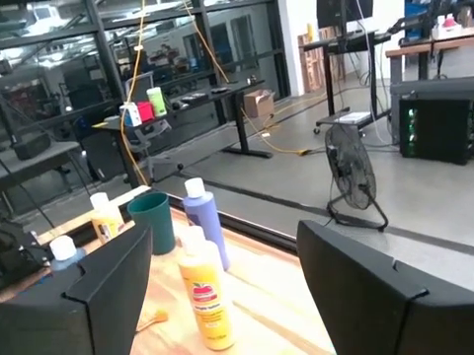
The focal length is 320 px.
Question: For an arm entering from the left edge of the camera's view, which of the yellow-and-red bottle seen at x=198, y=264 or the white cap seen at x=62, y=247 is first in line?
Answer: the white cap

Question: With the camera held level facing north, which way from centre lies the white cap seen at x=62, y=247, east or west?
Answer: west

